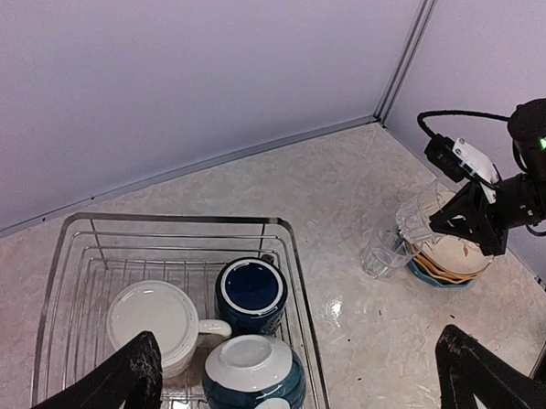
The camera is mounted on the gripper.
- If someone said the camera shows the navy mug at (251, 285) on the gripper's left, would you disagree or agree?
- Agree.
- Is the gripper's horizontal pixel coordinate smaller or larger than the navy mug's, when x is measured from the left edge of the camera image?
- Larger.
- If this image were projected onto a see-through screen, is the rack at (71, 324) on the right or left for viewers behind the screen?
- Right.
